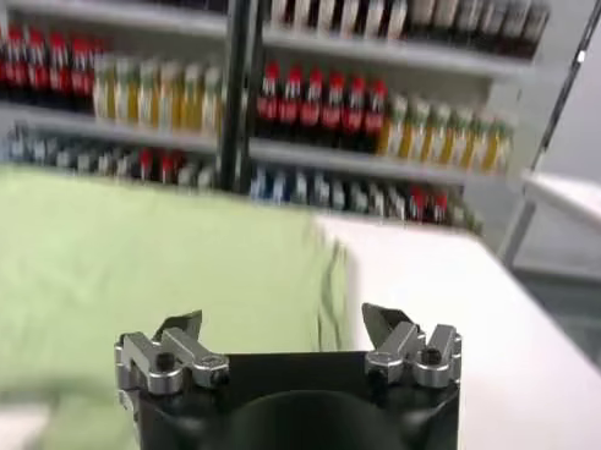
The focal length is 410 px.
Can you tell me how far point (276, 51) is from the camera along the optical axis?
1.274 metres

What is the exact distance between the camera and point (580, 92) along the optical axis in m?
1.912

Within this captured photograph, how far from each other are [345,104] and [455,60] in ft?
1.199

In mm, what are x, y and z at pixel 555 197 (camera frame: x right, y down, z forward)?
(604, -65, 1000)

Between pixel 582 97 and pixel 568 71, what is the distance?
819mm

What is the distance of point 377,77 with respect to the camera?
1352 millimetres

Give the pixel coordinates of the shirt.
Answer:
[75,281]

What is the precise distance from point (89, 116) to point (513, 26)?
137.5cm

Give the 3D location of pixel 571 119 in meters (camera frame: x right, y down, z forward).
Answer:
(1.272, -0.498, 1.991)

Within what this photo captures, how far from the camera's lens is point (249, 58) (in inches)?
48.43

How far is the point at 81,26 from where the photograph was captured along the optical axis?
4.263ft

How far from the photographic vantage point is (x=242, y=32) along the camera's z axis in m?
1.185

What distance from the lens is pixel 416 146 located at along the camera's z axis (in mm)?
1351

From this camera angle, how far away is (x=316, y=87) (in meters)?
1.281

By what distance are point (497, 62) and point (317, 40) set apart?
579 mm
